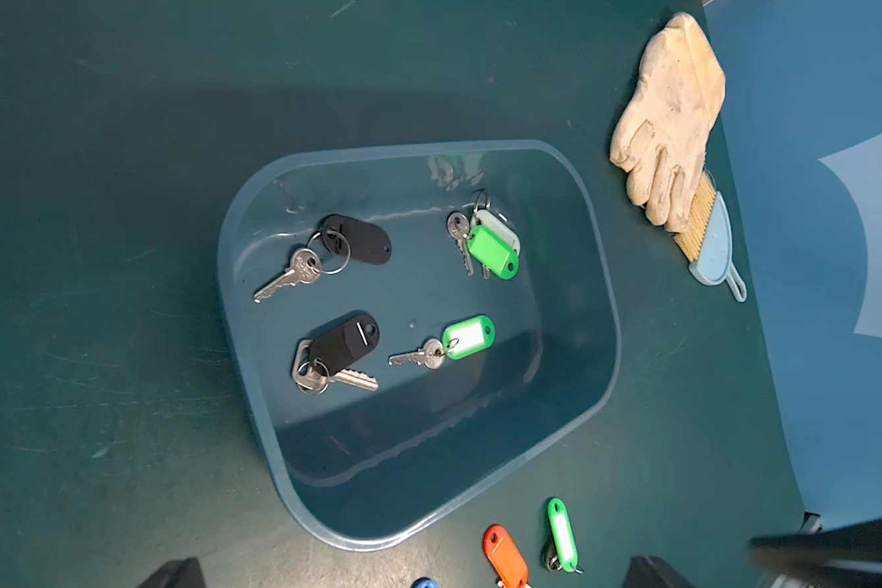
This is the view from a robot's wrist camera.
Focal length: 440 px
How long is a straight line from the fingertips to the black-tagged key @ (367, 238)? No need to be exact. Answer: 20cm.
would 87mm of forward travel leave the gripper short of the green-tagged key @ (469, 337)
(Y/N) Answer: Y.
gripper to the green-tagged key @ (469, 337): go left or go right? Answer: Right.
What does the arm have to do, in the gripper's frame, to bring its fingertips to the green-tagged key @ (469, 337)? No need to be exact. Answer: 4cm right; 7cm down; 20cm forward.
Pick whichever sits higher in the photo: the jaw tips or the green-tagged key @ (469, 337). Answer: The green-tagged key @ (469, 337).
